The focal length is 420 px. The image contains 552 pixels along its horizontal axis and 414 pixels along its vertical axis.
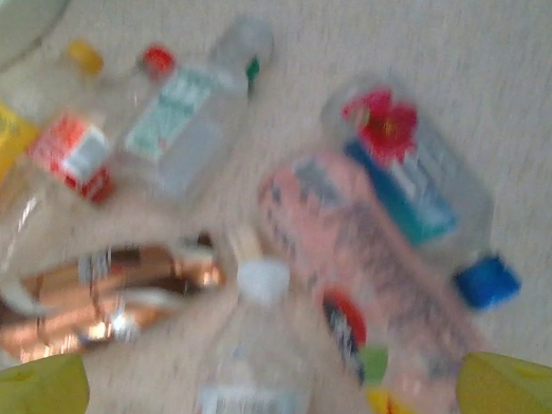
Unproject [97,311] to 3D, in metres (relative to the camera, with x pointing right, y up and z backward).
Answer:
(-0.103, -0.060, -0.234)

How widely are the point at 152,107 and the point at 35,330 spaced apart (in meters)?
0.15

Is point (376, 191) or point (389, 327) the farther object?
point (376, 191)

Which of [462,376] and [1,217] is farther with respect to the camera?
[1,217]

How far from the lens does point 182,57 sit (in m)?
0.37

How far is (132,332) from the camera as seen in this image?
0.24 m

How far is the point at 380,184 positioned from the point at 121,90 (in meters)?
0.21

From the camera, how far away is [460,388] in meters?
0.09

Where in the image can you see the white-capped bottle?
[255, 386]

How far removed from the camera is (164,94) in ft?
0.90

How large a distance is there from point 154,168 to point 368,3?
0.24 m

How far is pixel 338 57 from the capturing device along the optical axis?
34.5cm

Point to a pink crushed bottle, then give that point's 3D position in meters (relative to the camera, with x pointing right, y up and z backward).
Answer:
(369, 269), at (0.049, -0.033, -0.216)

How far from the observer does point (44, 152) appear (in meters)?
0.27

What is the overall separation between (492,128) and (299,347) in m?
0.21

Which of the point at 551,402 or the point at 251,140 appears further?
the point at 251,140

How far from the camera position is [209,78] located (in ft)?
0.93

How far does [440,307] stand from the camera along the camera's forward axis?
20.6 cm

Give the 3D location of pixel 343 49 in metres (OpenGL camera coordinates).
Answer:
(0.055, 0.131, -0.347)
